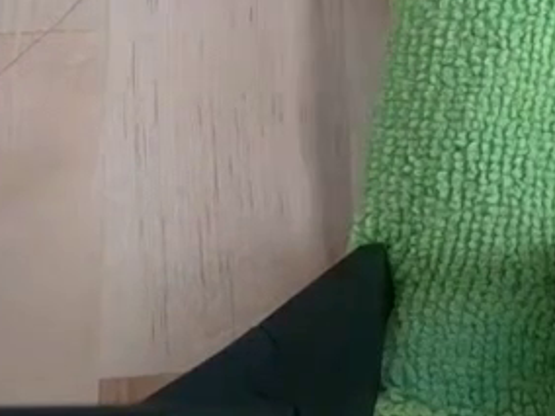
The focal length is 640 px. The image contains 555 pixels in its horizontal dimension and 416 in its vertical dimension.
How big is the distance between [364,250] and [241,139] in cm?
2.7

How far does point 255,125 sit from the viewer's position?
10.6 cm

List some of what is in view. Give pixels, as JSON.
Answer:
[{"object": "folded band", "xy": [487, 280]}]

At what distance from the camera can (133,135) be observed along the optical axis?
0.357ft

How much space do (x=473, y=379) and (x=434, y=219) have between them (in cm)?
2.5

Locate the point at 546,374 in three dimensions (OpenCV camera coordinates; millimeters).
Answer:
(42, 26, 94)

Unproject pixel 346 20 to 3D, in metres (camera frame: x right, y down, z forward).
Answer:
(0.012, -0.031, 0.105)

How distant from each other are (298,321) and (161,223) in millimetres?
36

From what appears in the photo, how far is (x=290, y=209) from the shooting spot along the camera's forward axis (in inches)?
4.06

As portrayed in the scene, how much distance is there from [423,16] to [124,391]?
0.246ft

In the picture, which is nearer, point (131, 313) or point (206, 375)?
point (206, 375)

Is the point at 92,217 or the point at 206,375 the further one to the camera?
the point at 92,217

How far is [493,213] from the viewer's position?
9.6 cm

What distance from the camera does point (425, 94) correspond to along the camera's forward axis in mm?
100

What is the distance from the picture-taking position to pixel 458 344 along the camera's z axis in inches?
3.78

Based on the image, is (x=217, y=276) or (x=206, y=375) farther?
(x=217, y=276)

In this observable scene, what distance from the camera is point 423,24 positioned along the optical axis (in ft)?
0.329

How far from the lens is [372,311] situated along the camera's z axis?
90mm
